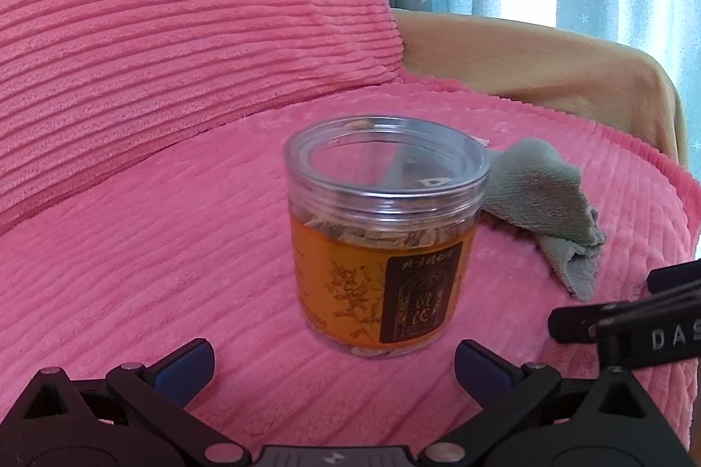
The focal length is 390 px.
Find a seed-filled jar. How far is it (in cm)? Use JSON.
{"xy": [386, 195], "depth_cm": 13.4}
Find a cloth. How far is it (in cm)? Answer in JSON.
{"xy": [534, 191], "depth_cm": 21.4}
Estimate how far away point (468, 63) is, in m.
0.60
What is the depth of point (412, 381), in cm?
16.6
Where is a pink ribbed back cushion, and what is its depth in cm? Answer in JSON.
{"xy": [84, 51], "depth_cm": 28.4}
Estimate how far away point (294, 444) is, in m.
0.14
